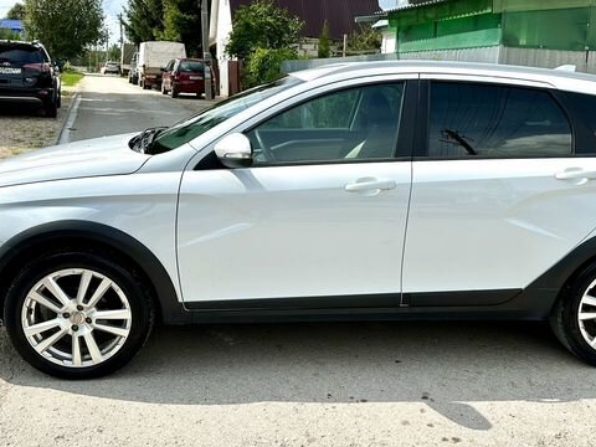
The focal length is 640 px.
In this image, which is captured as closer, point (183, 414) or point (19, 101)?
point (183, 414)

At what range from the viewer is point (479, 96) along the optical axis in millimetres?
3564

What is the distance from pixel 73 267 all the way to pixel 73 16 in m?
63.8

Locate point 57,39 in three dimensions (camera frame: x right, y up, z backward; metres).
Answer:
(-22.25, 17.18, -60.47)

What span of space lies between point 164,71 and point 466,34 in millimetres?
21246

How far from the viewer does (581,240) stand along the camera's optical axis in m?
3.50

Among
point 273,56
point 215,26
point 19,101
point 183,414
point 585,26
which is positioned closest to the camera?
point 183,414

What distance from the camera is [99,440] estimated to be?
3.00 metres

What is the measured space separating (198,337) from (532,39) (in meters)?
7.50

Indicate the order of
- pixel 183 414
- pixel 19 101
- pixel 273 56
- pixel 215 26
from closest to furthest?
pixel 183 414
pixel 19 101
pixel 273 56
pixel 215 26

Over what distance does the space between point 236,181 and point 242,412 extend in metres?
1.14

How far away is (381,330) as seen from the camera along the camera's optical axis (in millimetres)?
4211

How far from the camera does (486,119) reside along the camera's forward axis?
11.7 ft

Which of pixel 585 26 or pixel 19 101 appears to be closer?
pixel 585 26

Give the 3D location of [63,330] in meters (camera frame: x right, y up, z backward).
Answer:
(-1.20, -0.55, -3.44)

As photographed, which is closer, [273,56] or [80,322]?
[80,322]

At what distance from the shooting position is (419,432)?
10.1 feet

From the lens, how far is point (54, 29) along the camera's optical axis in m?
60.0

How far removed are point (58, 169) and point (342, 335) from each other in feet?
6.37

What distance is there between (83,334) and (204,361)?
2.24 ft

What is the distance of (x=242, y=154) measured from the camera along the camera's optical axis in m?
3.27

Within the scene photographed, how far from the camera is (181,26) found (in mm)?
37447

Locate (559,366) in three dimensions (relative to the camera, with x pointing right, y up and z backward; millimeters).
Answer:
(1524, -834, -3721)
